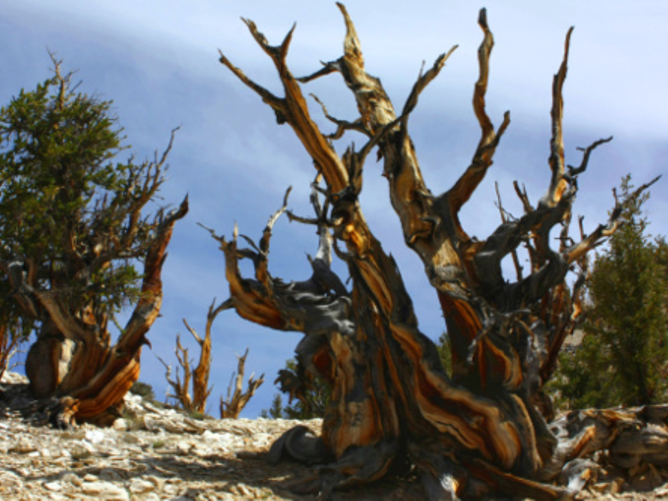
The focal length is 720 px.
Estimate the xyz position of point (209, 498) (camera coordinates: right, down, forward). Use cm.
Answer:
(-77, 152, 440)

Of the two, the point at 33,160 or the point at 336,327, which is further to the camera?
the point at 33,160

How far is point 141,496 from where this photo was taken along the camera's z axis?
170 inches

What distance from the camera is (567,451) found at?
501 cm

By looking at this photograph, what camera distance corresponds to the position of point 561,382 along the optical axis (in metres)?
9.88

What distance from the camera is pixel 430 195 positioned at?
5801mm

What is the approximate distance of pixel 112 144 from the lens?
7568 millimetres

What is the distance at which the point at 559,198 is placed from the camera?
5821mm

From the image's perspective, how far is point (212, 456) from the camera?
5.54 metres

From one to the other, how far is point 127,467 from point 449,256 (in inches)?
109

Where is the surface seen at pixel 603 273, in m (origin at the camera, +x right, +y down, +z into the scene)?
(3.02, 0.26, 8.08)

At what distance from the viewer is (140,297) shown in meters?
6.86

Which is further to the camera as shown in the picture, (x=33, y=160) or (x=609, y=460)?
(x=33, y=160)

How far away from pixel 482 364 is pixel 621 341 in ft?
11.0

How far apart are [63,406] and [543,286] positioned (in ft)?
13.2

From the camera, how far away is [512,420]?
15.8 feet

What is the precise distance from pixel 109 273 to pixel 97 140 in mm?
1466

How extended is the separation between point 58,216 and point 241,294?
2.28 meters

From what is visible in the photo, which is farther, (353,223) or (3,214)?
(3,214)

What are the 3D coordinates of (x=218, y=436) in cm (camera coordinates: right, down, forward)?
(-100, 161, 620)

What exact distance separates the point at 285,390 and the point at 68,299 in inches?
85.4
